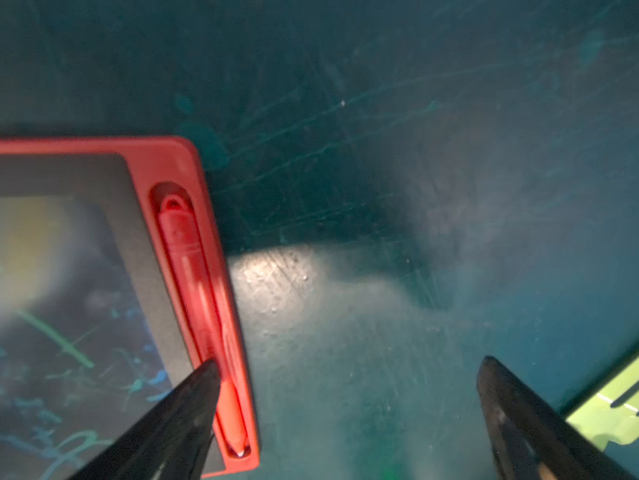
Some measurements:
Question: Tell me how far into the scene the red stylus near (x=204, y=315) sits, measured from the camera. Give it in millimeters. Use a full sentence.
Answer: The red stylus near (x=204, y=315) appears at a camera distance of 93 millimeters.

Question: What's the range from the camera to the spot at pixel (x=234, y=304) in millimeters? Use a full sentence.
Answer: The spot at pixel (x=234, y=304) sits 95 millimeters from the camera.

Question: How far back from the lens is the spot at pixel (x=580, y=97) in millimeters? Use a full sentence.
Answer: In camera coordinates, the spot at pixel (x=580, y=97) has a depth of 71 millimeters.

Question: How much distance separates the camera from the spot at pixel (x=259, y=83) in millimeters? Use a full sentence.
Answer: Looking through the camera, the spot at pixel (x=259, y=83) is about 65 millimeters away.

